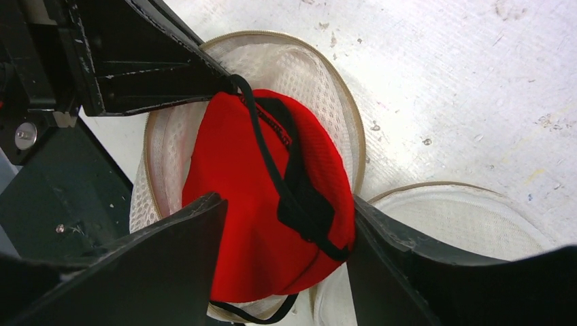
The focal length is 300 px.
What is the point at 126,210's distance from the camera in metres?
0.266

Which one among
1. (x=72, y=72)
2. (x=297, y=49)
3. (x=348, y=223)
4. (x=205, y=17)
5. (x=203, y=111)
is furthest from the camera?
(x=205, y=17)

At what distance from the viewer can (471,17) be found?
0.212 meters

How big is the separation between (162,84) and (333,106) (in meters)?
0.099

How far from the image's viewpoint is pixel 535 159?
0.190 meters

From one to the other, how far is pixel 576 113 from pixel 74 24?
286 millimetres

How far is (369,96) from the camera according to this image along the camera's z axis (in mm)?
224

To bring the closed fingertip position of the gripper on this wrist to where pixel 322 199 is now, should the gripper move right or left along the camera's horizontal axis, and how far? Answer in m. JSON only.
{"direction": "right", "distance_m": 0.019}

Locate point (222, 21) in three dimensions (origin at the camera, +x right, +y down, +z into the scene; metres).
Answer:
(-0.058, -0.128, 0.267)

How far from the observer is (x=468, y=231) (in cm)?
19.4

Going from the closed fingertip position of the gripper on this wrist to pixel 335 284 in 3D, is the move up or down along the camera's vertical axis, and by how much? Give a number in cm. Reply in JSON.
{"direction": "down", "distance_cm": 7.0}

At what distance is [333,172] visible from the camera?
123mm

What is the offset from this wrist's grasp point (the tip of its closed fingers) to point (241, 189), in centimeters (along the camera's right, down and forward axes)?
(-2.2, -0.3, 1.9)

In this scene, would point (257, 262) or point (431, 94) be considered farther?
point (431, 94)

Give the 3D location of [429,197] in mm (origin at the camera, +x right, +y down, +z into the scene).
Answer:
(99, 24, 203)

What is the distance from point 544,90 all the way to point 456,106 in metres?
0.054

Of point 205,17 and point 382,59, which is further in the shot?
point 205,17

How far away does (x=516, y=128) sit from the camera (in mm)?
195

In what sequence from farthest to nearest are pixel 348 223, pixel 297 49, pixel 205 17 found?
pixel 205 17, pixel 297 49, pixel 348 223

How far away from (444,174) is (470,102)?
0.054 meters

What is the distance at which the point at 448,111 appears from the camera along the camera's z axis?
208 millimetres

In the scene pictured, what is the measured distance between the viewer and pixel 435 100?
21.1 cm

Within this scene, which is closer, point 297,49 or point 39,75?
point 39,75

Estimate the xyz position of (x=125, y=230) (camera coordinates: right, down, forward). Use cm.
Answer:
(-14.4, 6.1, 26.3)

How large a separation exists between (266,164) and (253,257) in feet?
0.168

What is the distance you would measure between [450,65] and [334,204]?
0.159 metres

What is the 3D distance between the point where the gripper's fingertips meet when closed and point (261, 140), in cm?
3.1
